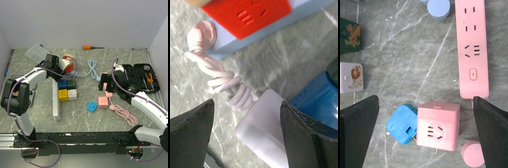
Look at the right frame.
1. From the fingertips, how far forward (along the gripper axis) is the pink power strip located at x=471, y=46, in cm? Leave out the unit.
11.5
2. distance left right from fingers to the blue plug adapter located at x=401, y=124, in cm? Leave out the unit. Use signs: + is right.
-5.0
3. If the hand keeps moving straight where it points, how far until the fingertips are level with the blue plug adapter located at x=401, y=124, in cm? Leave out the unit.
4.4
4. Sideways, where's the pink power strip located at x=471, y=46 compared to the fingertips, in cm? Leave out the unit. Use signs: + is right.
6.7
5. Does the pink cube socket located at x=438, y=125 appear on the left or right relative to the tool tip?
right
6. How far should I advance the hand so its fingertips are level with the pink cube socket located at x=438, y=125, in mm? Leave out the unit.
15
